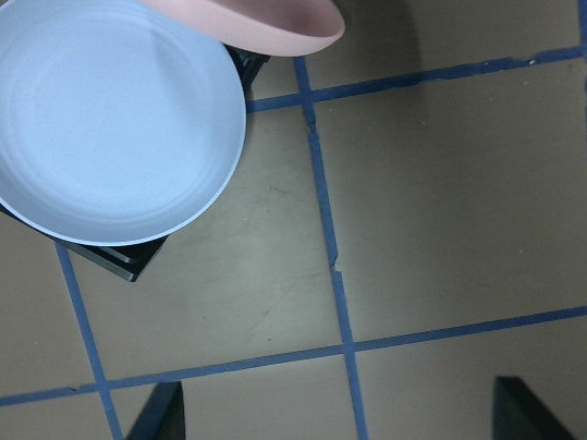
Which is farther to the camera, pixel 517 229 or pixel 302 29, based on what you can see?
pixel 517 229

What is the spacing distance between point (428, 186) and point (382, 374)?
0.619 feet

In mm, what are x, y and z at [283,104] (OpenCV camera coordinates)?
(-8, -99, 430)

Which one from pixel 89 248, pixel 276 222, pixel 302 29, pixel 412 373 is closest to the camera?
pixel 302 29

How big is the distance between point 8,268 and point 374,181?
0.342 m

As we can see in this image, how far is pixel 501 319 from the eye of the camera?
0.483m

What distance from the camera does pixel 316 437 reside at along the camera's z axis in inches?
20.16

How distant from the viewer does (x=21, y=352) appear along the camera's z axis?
0.484 meters

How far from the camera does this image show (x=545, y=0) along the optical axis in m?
0.411

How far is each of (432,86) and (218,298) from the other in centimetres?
27.0

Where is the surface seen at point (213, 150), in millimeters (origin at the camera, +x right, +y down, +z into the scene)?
(-63, -55, 401)

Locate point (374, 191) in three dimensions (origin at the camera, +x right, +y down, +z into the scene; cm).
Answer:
(7.2, -2.6, 45.0)

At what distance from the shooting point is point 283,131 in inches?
17.18

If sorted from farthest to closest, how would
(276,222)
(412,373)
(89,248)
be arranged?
(412,373) > (276,222) > (89,248)

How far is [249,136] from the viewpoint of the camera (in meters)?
0.437

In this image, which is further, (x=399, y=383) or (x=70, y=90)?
(x=399, y=383)

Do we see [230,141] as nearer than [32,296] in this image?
Yes

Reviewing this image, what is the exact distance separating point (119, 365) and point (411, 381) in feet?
0.931

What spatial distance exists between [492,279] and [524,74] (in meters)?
0.185

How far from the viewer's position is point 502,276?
1.546 ft

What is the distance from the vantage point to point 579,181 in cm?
45.0

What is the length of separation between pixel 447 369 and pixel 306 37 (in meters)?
0.360

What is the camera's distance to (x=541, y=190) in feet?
1.481
